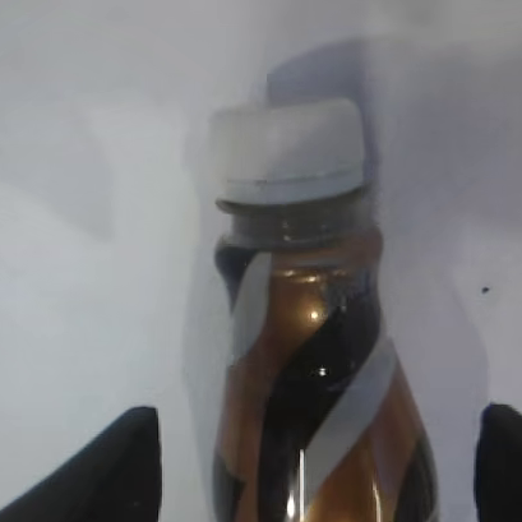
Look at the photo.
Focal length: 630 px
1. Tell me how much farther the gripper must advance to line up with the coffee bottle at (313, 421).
1.0 centimetres
